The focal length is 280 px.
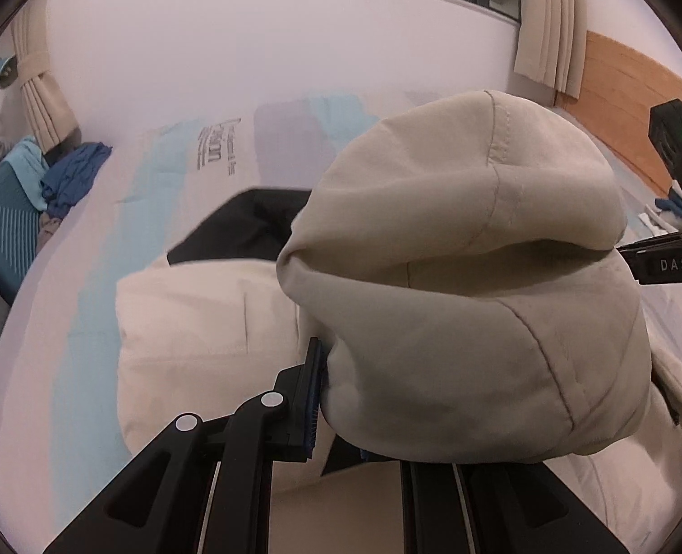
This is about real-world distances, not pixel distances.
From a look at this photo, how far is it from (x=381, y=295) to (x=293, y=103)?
70.1 cm

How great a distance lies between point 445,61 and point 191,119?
80.7cm

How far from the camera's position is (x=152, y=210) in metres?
0.324

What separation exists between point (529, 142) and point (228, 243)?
0.227m

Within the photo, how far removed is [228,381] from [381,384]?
0.381 feet

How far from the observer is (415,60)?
0.646 m

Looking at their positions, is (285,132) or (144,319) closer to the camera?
(144,319)

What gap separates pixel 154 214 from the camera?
1.032 feet

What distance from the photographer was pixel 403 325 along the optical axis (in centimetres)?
6.8

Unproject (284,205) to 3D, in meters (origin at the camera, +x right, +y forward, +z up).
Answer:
(-0.049, 0.232, 0.062)

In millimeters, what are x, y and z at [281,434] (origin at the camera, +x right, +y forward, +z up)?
(-16, 65, -42)

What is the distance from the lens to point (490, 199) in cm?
6.4

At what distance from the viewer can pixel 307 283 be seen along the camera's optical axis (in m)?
0.088

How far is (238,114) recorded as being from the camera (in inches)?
21.97

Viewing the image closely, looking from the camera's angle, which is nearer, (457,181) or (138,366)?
(457,181)

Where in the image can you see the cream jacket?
[464, 301]

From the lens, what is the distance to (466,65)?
0.686 metres

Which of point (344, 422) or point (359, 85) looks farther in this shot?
point (359, 85)
